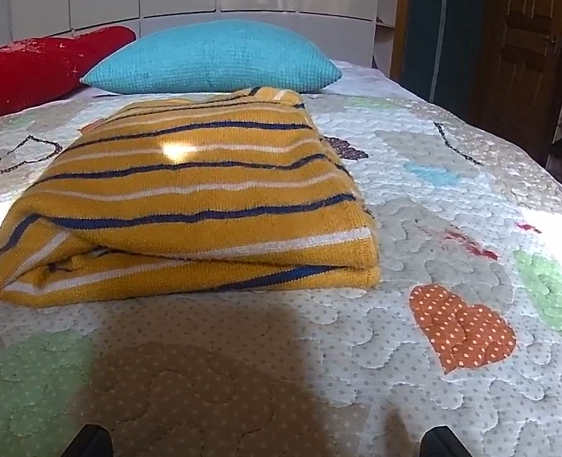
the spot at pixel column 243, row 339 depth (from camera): 158 mm.
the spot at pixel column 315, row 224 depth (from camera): 175 mm.
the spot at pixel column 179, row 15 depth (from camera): 1853 mm.
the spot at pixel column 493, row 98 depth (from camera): 2588 mm.
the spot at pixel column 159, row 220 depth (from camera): 178 mm.
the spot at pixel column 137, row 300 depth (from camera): 178 mm.
